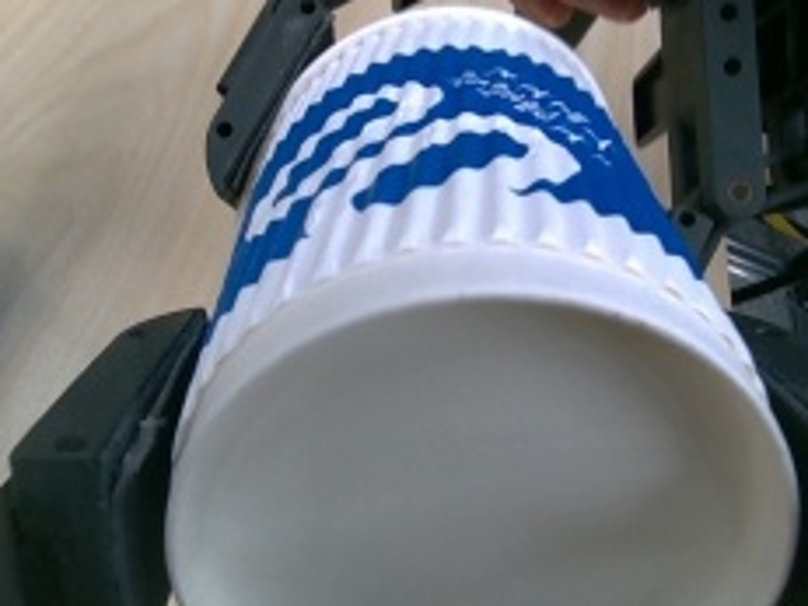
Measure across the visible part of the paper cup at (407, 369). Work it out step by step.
Actual size ≈ 4.9 cm
Edges: (197, 369), (750, 369)
Size in pixels = 750 − 197 = 553 px
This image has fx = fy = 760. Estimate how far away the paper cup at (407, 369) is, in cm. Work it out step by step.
Depth = focal length × actual size ÷ size in pixels = 760 × 4.9 ÷ 553 = 6.7 cm
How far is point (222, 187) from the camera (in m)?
0.141
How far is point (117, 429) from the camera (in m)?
0.070
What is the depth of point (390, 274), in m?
0.063
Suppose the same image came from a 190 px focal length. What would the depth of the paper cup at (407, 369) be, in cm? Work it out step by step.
Depth = focal length × actual size ÷ size in pixels = 190 × 4.9 ÷ 553 = 1.7 cm
